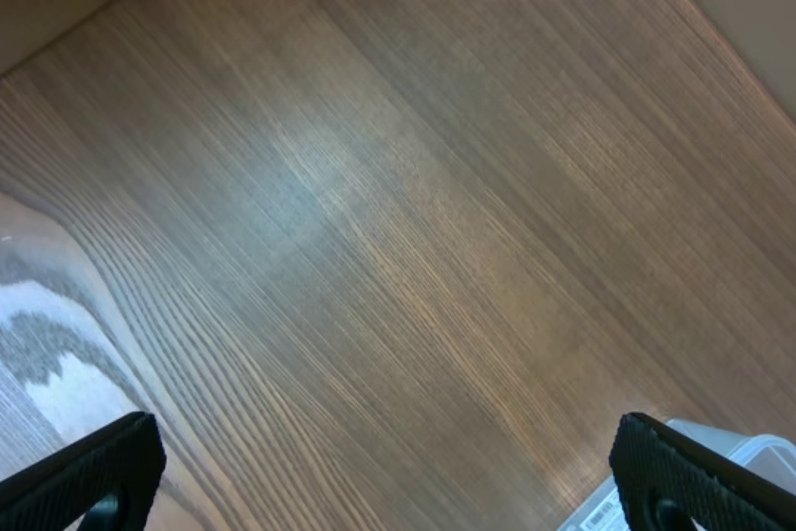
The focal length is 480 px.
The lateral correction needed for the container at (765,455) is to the right.
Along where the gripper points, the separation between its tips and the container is 15.8 centimeters.
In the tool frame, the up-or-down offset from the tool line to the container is 17.9 centimeters down.
